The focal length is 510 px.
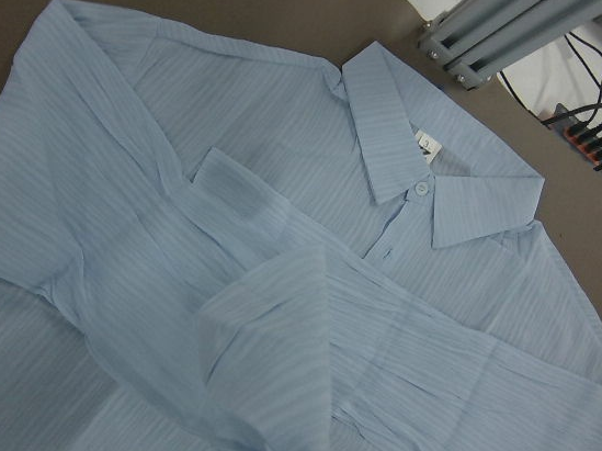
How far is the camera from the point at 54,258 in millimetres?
349

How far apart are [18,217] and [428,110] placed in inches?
13.24

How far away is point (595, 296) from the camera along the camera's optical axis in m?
0.491

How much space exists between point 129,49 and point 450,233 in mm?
301

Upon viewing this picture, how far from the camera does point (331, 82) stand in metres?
0.426

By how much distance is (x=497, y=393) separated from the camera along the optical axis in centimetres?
44.6

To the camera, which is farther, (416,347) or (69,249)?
(416,347)

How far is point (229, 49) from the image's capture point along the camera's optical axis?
40.5 cm

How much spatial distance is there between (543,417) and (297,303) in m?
0.352

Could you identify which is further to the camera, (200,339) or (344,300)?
(344,300)

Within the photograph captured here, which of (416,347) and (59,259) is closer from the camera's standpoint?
(59,259)

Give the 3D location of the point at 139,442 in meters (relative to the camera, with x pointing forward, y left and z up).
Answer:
(0.356, 0.114, -0.153)

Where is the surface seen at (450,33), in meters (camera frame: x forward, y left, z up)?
(0.419, -0.121, 0.156)

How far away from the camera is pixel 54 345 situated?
1.134 feet

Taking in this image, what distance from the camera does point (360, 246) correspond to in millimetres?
422

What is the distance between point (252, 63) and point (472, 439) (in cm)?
36.1

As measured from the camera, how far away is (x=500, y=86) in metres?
0.477

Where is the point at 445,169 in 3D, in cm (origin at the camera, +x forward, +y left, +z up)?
(45.3, -12.7, 4.9)

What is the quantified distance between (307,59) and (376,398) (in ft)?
0.926

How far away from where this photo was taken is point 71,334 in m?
0.349

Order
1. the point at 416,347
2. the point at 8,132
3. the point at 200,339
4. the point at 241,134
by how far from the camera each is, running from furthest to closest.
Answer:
the point at 416,347 > the point at 241,134 > the point at 8,132 > the point at 200,339

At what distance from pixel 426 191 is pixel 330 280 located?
0.384 feet

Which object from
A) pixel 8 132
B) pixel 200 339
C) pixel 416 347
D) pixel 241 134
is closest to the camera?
pixel 200 339
